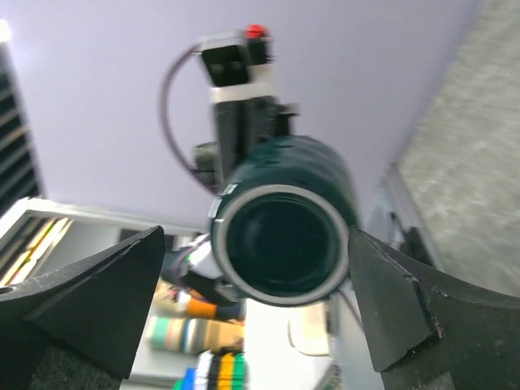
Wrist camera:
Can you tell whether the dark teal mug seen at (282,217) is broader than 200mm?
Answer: No
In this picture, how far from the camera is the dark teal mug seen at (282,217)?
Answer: 0.160m
